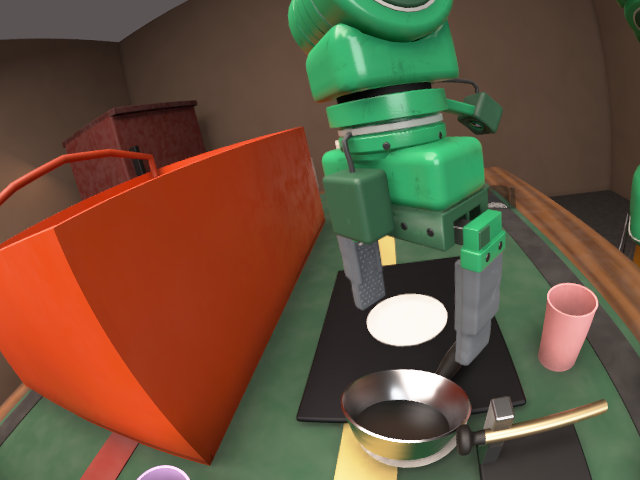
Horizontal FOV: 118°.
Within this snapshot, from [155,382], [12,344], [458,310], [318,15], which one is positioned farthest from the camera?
[12,344]

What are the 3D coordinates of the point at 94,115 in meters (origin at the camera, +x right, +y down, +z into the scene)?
(-2.282, -1.260, 2.393)

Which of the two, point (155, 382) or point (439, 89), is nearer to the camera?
point (439, 89)

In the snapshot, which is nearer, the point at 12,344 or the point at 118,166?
the point at 12,344

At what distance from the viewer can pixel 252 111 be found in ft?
9.012

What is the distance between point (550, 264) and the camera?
421 mm

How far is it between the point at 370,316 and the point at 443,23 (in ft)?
1.207

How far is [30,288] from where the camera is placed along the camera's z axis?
19.3 cm

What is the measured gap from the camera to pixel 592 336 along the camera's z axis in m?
0.265

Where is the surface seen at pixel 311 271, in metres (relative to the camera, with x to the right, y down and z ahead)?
(-0.017, 0.062, 0.613)

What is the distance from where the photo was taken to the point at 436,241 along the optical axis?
0.477ft

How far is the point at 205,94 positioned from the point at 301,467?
10.558ft

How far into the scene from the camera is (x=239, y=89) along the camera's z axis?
2.674 meters

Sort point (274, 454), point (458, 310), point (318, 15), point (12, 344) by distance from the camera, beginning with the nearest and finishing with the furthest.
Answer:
point (318, 15)
point (458, 310)
point (274, 454)
point (12, 344)

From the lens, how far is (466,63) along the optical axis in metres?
2.201

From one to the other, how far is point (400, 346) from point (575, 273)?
12.73 inches

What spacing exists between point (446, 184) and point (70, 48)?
3653 millimetres

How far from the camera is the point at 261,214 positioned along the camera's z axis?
0.474 m

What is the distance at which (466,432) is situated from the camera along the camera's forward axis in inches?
6.63

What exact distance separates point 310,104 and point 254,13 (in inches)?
42.48

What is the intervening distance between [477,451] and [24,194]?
2946 millimetres

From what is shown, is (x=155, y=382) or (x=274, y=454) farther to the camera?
(x=274, y=454)

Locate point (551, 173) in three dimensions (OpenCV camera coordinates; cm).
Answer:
(226.2, -65.0, 240.6)
